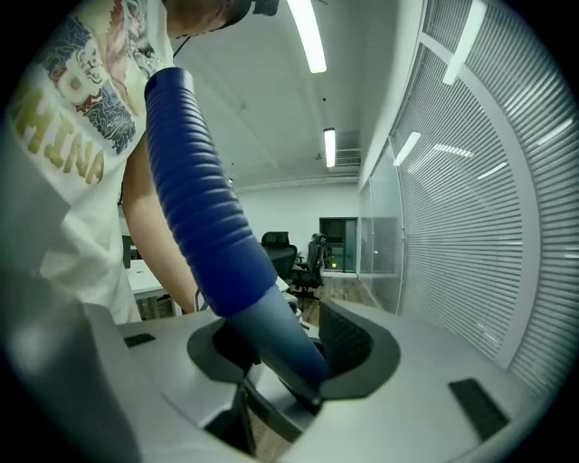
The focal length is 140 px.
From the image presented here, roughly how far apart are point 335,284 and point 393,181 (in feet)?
8.885

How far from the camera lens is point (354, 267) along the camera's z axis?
421.3cm

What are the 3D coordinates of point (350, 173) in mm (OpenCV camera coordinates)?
(1781, -1791, 3822)

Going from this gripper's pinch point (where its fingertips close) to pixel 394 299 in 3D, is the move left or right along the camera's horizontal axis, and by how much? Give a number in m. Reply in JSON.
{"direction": "right", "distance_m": 1.272}

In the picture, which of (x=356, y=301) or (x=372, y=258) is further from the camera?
(x=372, y=258)

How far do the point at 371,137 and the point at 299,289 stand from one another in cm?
321.3

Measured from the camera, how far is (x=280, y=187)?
4.709m

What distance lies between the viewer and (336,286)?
3123mm

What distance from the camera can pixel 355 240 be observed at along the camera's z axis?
13.832 ft

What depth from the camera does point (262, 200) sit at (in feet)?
15.916

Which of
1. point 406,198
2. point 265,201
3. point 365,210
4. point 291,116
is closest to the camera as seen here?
point 406,198

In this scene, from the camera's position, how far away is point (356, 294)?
100.30 inches

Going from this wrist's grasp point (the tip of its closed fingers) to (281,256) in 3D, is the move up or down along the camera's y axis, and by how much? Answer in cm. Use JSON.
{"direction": "down", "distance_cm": 23.0}

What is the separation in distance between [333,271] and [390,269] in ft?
9.214

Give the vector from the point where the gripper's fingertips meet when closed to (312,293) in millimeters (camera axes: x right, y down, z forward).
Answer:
(389, 1121, 2338)

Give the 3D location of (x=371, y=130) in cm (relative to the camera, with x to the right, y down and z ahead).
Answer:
(143.5, -183.6, 194.7)

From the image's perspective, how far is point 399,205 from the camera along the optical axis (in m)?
1.359

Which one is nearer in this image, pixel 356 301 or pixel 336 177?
pixel 356 301

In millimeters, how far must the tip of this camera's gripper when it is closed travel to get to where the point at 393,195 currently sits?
1981

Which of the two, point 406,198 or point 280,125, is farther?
point 280,125

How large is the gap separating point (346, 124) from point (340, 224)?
2912 mm

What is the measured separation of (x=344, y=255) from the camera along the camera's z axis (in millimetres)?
4322

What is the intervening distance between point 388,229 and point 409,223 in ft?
1.960

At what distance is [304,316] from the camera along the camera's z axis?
179.9cm

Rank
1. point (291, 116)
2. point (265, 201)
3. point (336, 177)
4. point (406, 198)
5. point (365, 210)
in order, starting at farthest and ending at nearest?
point (265, 201), point (336, 177), point (365, 210), point (291, 116), point (406, 198)

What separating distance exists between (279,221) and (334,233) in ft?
6.262

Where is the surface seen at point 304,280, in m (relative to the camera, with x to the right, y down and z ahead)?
(0.189, 0.774, 2.068)
